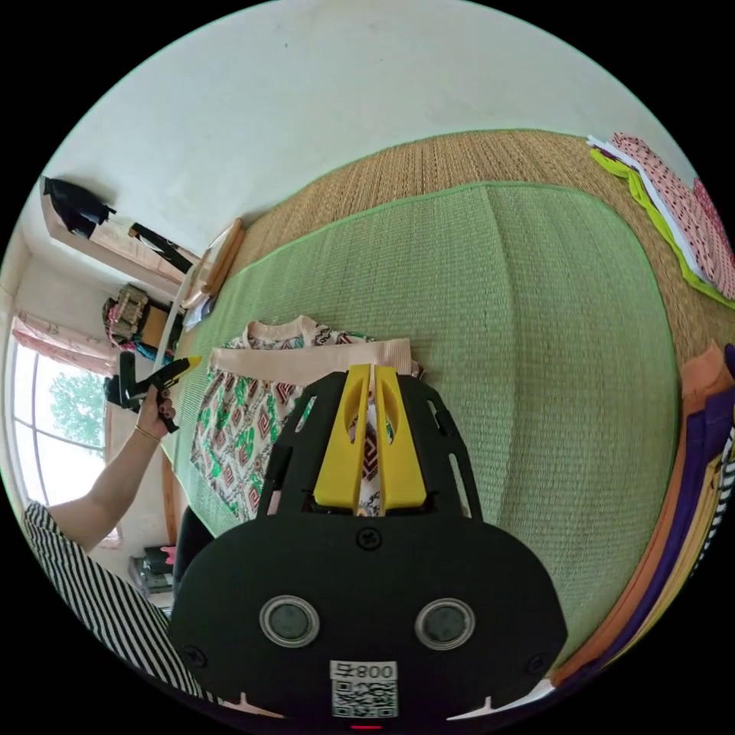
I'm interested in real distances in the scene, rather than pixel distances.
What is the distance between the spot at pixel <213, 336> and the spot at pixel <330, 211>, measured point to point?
Close to 47 centimetres.
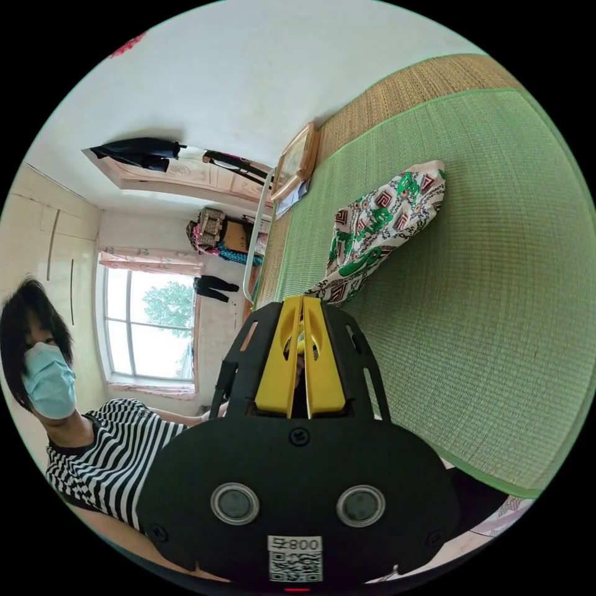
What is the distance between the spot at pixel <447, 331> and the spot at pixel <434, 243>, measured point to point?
Close to 14 centimetres.
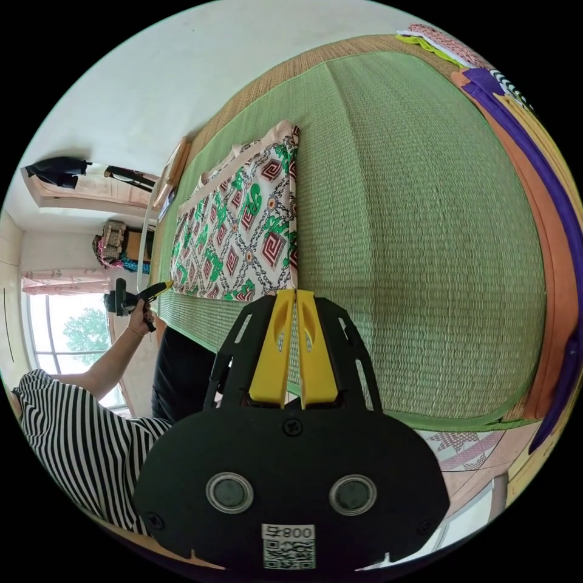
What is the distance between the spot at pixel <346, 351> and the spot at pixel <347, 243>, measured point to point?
Close to 13 centimetres.
